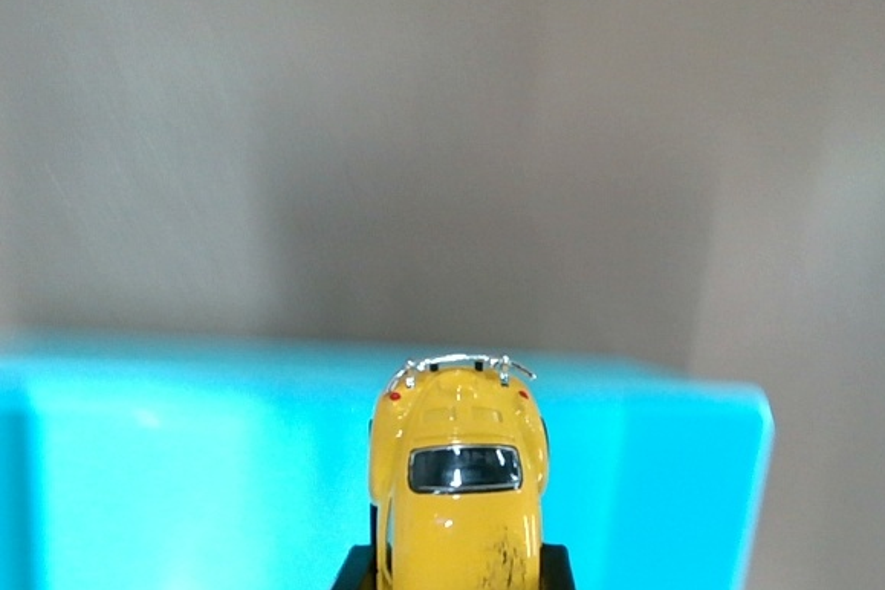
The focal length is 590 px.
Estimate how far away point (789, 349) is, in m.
0.380
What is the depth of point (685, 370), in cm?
35.6
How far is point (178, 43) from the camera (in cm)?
24.2
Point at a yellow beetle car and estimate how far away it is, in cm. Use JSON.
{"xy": [456, 427], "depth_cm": 14.2}
